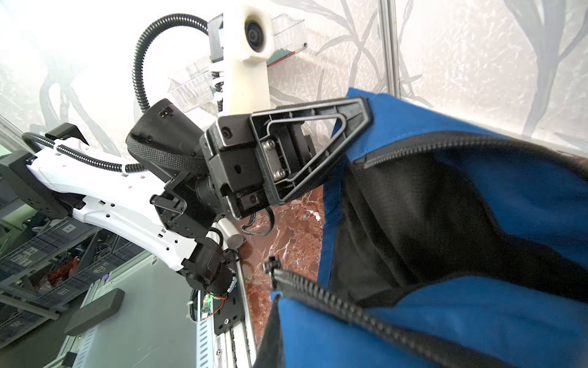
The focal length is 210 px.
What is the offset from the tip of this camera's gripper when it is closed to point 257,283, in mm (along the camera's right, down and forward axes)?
(-68, 166, 394)

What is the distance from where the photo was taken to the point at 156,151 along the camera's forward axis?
0.187m

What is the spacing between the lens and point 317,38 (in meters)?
0.622

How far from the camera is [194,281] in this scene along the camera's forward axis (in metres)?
0.402

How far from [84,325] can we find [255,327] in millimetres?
549

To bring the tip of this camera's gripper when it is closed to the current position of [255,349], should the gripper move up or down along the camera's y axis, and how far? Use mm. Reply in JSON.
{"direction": "down", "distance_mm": 240}

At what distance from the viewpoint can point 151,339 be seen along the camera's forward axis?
500mm

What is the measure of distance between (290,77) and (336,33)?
18.3cm

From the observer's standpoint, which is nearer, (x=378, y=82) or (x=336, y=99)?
(x=336, y=99)

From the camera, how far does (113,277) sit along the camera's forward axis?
2.430 feet

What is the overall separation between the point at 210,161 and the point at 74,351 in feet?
2.695

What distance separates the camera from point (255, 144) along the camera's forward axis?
0.152m

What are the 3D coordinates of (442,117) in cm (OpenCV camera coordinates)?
(7.5, -3.0, 9.9)

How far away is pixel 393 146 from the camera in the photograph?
0.345 ft

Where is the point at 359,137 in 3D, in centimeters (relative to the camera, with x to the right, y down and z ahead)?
(4.2, -2.6, 11.9)

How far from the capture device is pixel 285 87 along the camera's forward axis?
0.659 meters

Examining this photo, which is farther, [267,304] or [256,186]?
[267,304]

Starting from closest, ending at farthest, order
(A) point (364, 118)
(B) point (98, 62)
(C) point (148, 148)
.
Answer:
(A) point (364, 118), (C) point (148, 148), (B) point (98, 62)

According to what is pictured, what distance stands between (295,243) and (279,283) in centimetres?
44.8

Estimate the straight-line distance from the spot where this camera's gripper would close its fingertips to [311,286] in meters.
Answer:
0.027

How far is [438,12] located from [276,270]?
735 mm

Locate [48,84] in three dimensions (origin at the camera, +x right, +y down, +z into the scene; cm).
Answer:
(-54.8, -22.0, 47.7)

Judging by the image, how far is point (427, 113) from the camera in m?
0.102

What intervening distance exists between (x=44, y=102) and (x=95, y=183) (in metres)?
0.431

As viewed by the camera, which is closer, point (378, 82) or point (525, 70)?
point (525, 70)

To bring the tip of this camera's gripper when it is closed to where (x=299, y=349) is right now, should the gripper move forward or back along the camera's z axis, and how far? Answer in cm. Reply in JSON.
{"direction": "back", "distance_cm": 3.2}

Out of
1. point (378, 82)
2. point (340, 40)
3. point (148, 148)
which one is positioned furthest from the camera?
point (378, 82)
